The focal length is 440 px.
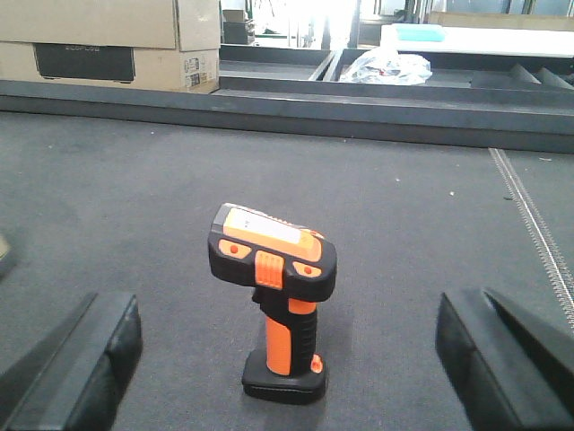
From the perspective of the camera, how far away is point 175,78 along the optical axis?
3.348ft

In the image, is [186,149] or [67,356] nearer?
[67,356]

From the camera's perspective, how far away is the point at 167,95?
101.6 cm

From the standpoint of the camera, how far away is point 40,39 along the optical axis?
3.389 feet

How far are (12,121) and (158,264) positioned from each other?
739 millimetres

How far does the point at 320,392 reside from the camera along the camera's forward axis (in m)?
0.420

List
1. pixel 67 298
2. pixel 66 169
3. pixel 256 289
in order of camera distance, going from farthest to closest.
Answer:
pixel 66 169 → pixel 67 298 → pixel 256 289

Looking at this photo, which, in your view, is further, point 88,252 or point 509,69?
point 509,69

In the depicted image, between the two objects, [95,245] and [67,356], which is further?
[95,245]

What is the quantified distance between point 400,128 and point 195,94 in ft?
1.494

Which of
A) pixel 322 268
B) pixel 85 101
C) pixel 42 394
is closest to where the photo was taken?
pixel 42 394

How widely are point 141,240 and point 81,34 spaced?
61.8cm

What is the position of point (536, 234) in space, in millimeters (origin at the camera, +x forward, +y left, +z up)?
(652, -357, -48)

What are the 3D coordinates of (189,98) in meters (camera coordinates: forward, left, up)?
(1.007, 0.225, 0.233)

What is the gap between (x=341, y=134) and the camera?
97.6cm

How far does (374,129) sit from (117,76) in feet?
1.979

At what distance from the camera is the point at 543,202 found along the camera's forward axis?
732 millimetres

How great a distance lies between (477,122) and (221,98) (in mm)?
539

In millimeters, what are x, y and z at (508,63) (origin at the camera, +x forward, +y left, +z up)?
(1835, -889, 564)

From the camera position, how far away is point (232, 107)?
0.998 metres

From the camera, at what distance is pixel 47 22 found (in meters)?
1.011

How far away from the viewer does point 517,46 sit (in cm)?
203.7

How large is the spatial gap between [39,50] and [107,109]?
20.1 cm
